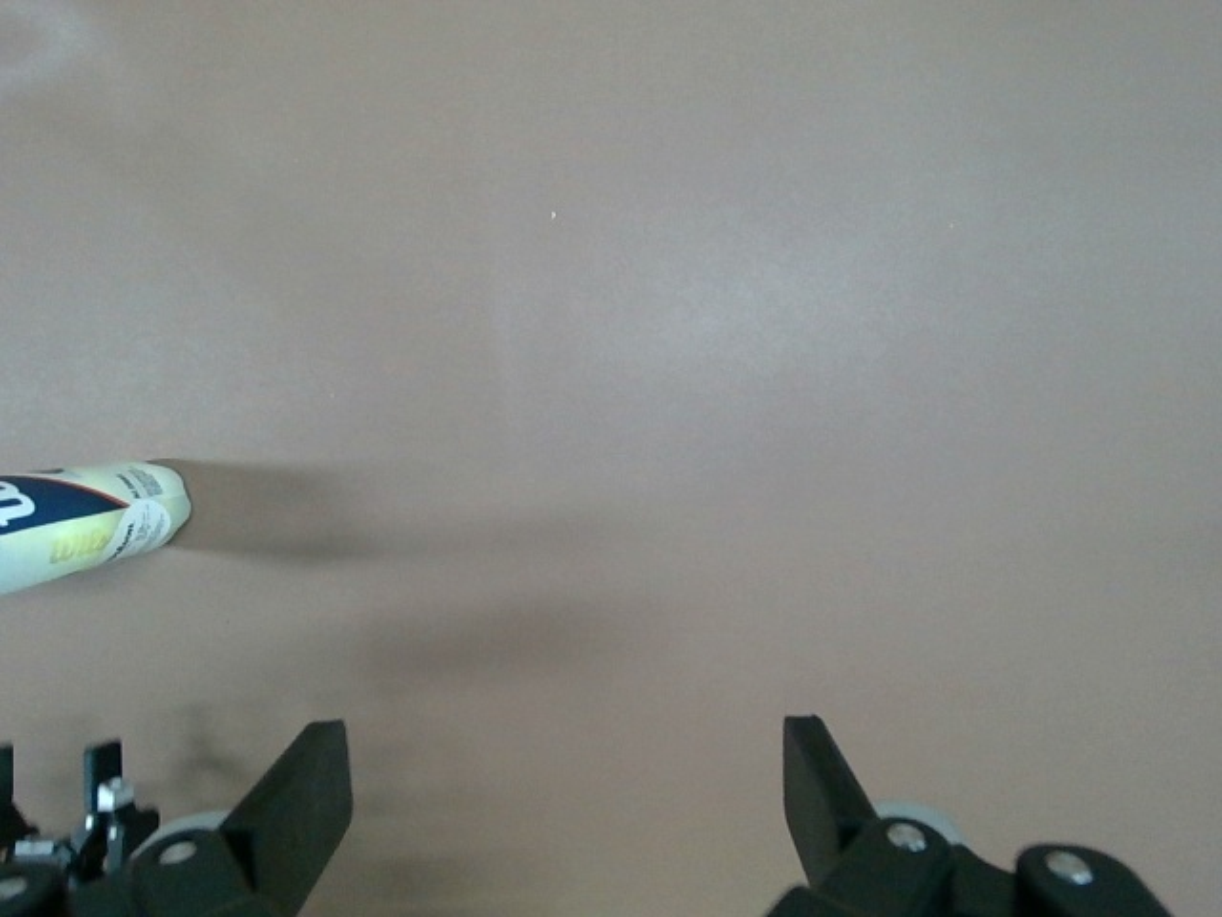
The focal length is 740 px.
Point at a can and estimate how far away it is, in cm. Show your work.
Position in the image: (69, 520)
Endpoints: (86, 469), (97, 566)
Size in pixels = √((97 − 86)² + (566 − 469)²) = 98 px
Real size ≈ 6.9 cm
Distance from the camera = focal length × real size / size in pixels = 740 × 6.9 / 98 = 52.1 cm
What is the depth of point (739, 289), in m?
0.588
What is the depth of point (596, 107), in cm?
57.8
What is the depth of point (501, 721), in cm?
62.3
